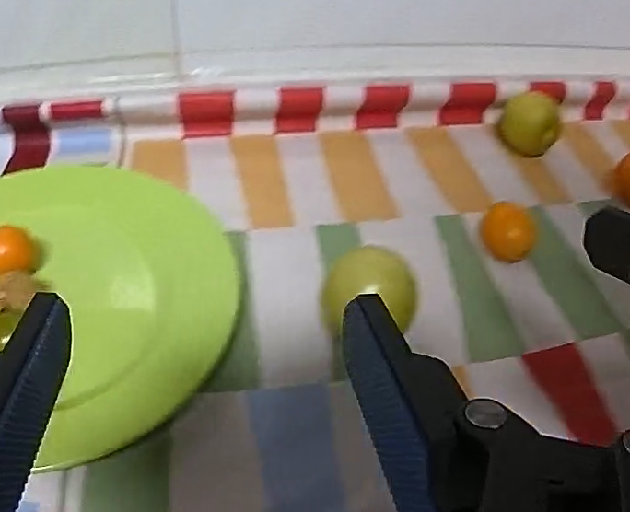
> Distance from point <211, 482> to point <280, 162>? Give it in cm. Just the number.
24.1
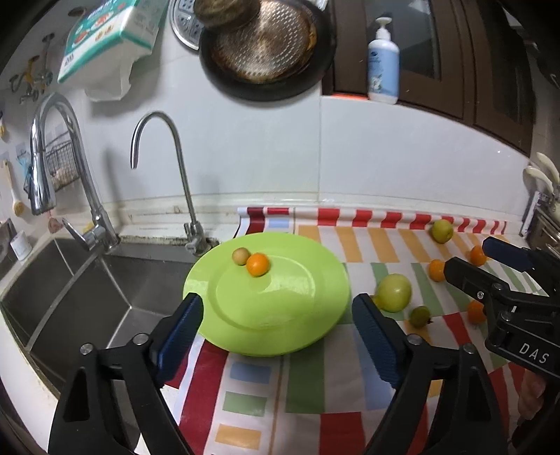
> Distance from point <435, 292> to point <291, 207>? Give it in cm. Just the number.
29.7
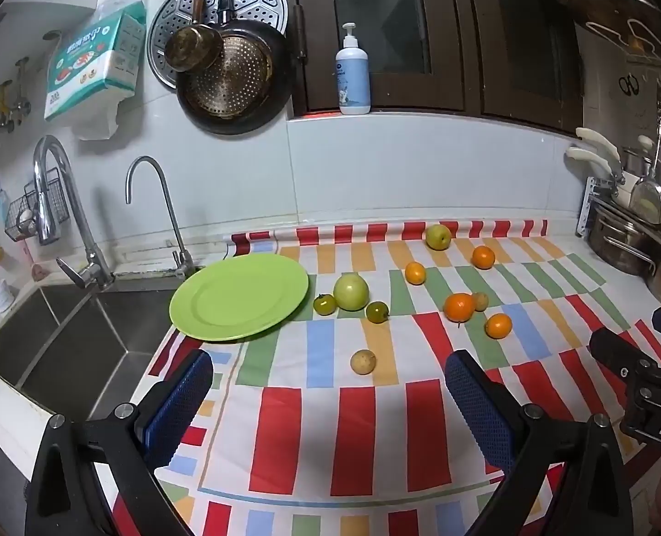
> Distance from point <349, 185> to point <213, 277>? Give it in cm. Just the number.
30.5
